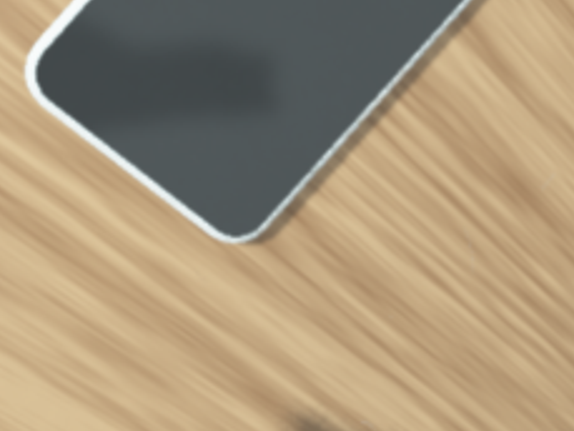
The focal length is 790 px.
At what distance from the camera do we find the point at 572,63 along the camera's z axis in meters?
0.235

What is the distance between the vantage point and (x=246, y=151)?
212 millimetres

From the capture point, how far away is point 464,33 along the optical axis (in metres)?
0.224

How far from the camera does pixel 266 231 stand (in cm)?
23.0
